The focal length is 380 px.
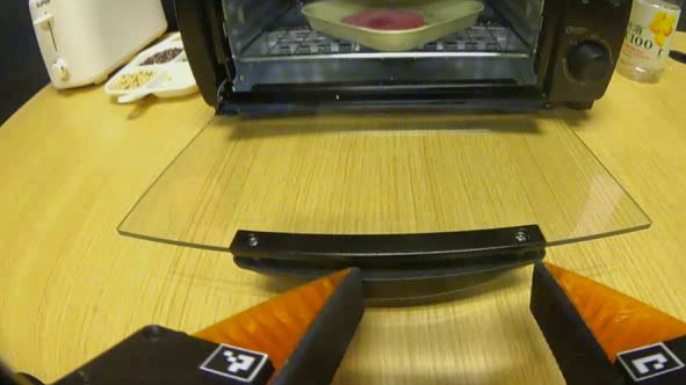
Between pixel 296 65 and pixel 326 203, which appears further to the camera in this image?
pixel 296 65

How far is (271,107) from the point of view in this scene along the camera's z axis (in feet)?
0.931

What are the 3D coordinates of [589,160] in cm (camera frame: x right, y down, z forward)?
(17.1, -1.9, 21.9)

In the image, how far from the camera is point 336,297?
0.135 m

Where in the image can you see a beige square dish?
(395, 16)

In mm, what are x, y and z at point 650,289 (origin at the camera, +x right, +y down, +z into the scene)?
(153, 71, 142)

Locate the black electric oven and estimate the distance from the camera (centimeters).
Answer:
[594, 6], 17.4 centimeters

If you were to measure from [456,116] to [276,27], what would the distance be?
196mm

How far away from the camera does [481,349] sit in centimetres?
14.8

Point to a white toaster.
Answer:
(95, 19)

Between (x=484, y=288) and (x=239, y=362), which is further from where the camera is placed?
(x=484, y=288)

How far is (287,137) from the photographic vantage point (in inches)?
11.35

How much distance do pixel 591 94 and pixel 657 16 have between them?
5.74 inches

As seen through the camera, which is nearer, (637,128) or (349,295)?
(349,295)

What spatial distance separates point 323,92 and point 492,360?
228 millimetres

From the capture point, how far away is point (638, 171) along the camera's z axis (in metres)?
0.201

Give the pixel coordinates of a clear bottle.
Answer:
(652, 9)

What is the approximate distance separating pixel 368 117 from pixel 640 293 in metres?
0.241

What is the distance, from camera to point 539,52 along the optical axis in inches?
8.76

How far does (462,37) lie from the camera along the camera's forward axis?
26.2cm

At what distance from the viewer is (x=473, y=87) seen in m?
0.249
